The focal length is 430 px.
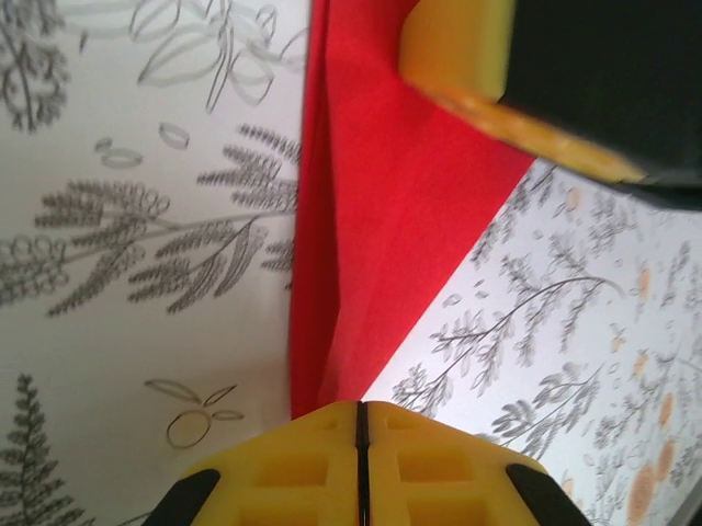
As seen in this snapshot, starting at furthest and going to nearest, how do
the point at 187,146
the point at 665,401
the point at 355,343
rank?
the point at 665,401 → the point at 355,343 → the point at 187,146

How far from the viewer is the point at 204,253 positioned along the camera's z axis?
0.281 ft

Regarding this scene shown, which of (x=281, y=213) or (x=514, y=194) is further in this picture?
(x=514, y=194)

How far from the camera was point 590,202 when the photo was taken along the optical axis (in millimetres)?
183

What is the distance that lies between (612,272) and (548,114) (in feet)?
0.516

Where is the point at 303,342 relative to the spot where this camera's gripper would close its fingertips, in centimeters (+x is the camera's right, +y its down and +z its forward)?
(-1.4, -1.6, 0.7)

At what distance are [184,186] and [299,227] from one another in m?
0.026

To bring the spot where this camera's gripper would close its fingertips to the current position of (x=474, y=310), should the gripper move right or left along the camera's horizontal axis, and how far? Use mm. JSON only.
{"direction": "right", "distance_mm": 38}

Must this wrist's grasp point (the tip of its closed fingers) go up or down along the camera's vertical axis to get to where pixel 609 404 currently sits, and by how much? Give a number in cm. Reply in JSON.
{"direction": "down", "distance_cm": 3.8}

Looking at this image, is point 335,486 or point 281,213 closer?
point 335,486

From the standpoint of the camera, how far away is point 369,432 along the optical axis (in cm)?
7.4

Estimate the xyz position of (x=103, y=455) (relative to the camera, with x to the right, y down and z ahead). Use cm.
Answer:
(-4.6, 3.5, 7.8)

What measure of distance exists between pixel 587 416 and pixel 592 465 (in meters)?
0.031

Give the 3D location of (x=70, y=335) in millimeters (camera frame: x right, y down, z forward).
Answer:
(-49, 12, 73)

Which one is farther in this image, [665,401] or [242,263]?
[665,401]

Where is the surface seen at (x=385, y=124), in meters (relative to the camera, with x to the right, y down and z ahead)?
(0.008, -0.036, 0.109)

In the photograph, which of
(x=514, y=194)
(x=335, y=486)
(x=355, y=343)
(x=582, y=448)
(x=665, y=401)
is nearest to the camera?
(x=335, y=486)

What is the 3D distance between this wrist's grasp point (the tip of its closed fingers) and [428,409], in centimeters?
4.5

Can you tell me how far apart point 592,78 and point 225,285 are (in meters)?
0.079

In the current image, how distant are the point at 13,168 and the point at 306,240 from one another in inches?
2.14

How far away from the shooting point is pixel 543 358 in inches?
6.76

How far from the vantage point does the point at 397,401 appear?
4.86 inches

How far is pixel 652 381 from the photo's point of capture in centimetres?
25.2

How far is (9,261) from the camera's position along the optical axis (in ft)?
0.220

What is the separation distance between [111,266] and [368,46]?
0.076 m

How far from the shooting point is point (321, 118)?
0.323ft

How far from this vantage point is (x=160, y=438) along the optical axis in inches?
3.30
